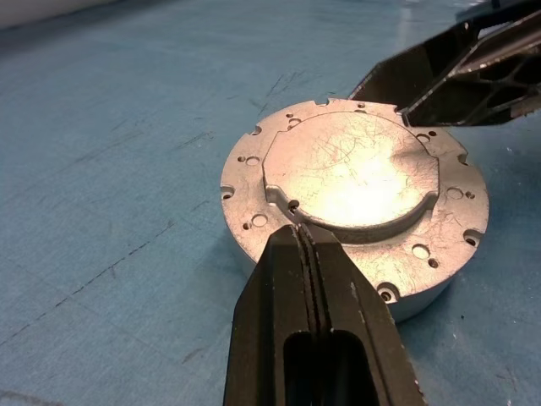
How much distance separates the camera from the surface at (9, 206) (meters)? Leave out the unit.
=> 0.179
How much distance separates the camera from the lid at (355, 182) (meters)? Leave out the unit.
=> 0.116
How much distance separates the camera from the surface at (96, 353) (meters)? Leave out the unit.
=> 0.120
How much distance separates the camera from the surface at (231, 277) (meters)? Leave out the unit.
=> 0.142
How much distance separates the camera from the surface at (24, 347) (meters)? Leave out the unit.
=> 0.123
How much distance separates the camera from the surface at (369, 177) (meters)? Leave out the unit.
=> 0.117
